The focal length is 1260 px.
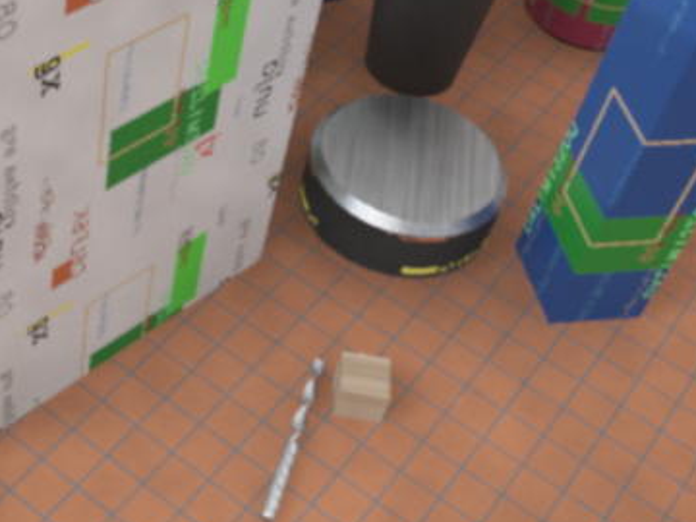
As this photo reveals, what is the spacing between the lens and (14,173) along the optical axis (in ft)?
1.178

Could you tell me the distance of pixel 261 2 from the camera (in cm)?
40.5

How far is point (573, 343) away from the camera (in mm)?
543

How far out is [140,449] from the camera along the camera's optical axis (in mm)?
465

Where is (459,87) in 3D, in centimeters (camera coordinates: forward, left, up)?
(63.7, -5.4, 8.6)

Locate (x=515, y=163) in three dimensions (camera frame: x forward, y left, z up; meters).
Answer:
(0.608, -0.077, 0.046)

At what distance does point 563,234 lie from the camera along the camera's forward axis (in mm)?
529

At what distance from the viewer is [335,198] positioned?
1.725ft

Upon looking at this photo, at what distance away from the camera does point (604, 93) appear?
19.35 inches

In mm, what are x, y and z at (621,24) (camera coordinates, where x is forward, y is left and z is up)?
(477, -98, 86)

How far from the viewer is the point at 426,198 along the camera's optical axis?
531 mm

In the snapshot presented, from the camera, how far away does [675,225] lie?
51.2 cm
